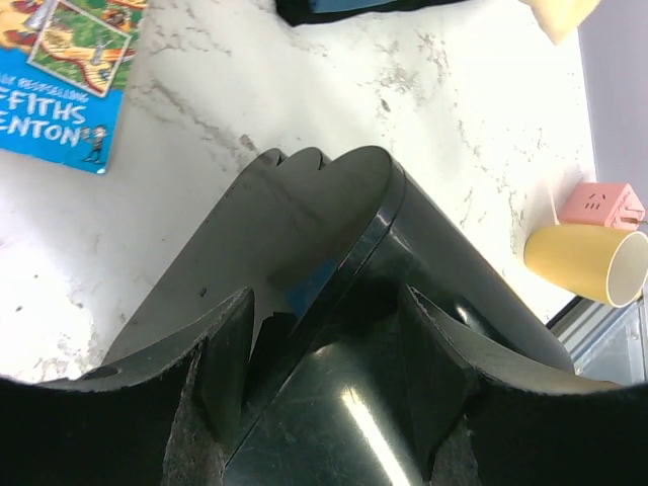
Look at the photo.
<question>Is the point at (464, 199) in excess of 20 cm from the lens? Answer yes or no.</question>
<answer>yes</answer>
